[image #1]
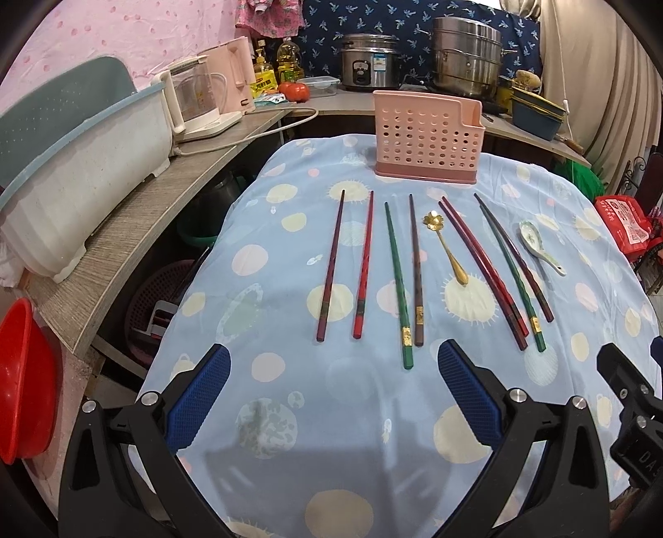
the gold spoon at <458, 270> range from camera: 26 centimetres.
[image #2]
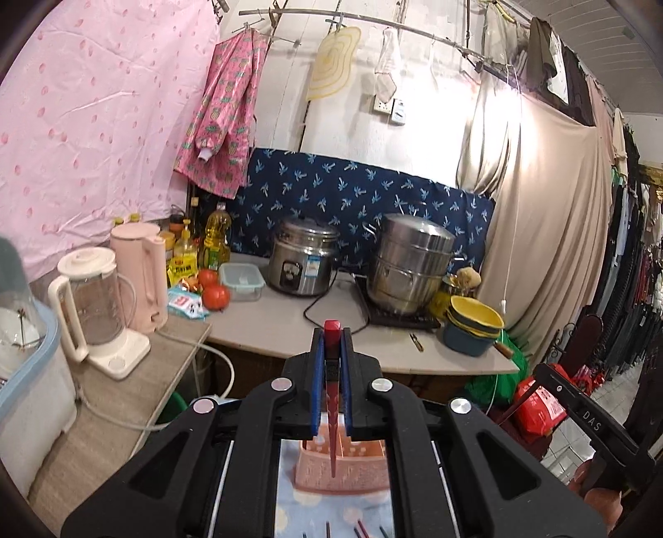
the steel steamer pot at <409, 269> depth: 79 centimetres.
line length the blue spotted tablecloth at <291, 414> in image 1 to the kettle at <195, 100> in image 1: 66 centimetres.
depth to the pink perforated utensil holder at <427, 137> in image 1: 34 centimetres.
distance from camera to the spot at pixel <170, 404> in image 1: 6 centimetres.
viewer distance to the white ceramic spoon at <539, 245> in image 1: 27 centimetres.
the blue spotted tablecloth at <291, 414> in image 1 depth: 18 centimetres.
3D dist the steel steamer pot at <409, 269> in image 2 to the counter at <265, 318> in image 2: 48 centimetres.
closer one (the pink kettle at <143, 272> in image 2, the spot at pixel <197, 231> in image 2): The pink kettle at <143, 272> in image 2.
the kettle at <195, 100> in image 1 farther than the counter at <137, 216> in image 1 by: 15 centimetres.
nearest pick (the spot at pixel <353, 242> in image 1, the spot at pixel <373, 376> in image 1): The spot at pixel <373, 376> in image 1.
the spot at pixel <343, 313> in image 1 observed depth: 24 centimetres.
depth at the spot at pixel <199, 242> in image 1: 60 centimetres.
